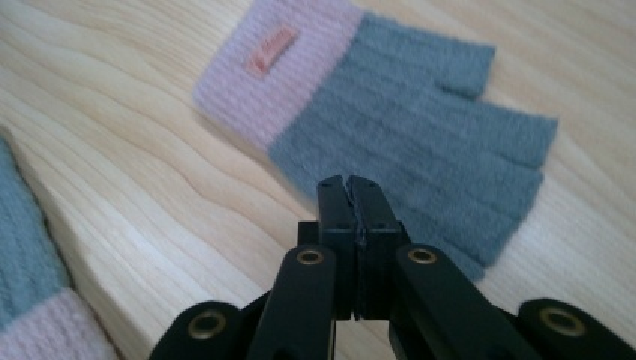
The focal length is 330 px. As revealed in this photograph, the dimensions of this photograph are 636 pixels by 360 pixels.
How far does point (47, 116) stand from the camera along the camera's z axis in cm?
16.6

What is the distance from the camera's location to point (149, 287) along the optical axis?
0.14 m

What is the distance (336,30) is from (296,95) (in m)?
0.04

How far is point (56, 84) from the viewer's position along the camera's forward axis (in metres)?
0.17

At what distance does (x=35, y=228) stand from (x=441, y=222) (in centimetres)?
17.5

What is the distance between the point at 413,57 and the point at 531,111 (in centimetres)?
6.1

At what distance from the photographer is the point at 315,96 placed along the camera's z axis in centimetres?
14.4

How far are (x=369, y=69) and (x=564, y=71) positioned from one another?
0.314 ft

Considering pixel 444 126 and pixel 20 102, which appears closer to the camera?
pixel 444 126

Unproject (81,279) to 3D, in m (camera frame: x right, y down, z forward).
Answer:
(-0.104, 0.044, 0.143)

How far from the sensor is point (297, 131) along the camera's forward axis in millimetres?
141

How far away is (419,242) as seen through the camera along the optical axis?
133mm

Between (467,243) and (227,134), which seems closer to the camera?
(467,243)

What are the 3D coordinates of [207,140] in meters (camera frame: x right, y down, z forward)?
(-0.053, -0.019, 0.158)

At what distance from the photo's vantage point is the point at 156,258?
0.14 m

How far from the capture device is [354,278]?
7.9cm

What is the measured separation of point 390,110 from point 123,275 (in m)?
0.14

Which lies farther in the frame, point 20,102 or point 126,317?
point 20,102

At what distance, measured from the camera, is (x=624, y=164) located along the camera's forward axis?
14.3 centimetres

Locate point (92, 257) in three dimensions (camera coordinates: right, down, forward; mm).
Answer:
(-101, 35, 145)

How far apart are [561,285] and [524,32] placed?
0.12 m
